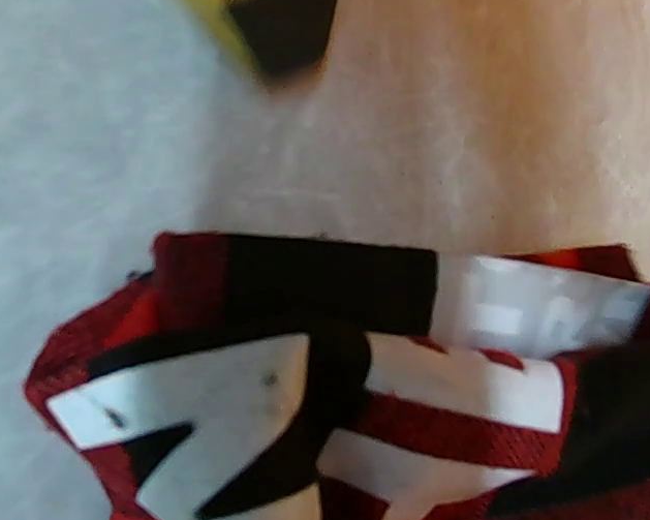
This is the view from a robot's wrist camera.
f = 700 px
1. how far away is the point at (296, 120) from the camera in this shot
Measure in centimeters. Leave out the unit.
14.9
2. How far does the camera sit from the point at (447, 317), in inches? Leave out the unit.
4.8
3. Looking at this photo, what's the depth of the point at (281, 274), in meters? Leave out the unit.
0.114
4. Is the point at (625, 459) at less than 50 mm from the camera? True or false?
False.
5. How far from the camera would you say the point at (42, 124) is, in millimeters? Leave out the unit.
113
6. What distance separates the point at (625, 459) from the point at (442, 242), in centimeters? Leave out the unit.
7.6
